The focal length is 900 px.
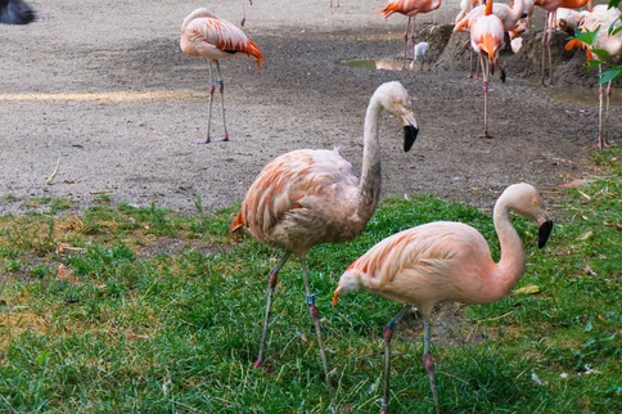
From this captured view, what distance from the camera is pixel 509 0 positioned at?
619 inches

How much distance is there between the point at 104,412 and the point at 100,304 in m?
1.23

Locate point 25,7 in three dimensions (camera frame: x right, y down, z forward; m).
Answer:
(-2.82, -1.97, 8.94)

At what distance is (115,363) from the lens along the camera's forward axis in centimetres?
375

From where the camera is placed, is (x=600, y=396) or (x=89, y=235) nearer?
(x=600, y=396)

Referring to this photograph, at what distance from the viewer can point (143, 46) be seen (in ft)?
40.8

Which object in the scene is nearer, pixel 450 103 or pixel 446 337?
pixel 446 337

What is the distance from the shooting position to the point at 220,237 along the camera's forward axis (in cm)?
557

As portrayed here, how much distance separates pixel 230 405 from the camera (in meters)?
3.47

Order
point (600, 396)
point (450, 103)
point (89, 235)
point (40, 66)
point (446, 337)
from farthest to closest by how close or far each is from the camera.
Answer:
1. point (40, 66)
2. point (450, 103)
3. point (89, 235)
4. point (446, 337)
5. point (600, 396)

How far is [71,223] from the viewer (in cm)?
574

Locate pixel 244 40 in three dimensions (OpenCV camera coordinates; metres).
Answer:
(-0.59, -1.48, 8.02)

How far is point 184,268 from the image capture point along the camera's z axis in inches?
198

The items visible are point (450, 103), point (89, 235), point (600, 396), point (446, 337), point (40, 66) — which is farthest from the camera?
point (40, 66)

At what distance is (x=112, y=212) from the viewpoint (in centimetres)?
597

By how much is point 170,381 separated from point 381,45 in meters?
9.65

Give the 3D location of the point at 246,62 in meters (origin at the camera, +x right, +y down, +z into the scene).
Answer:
(-0.83, -1.86, 11.59)

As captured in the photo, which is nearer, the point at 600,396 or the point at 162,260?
the point at 600,396

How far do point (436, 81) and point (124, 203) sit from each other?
5335 millimetres

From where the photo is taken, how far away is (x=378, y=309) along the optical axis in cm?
461

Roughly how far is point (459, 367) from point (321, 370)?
602 mm

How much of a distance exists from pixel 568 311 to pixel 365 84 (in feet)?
19.3

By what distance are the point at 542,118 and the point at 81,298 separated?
5.48 meters
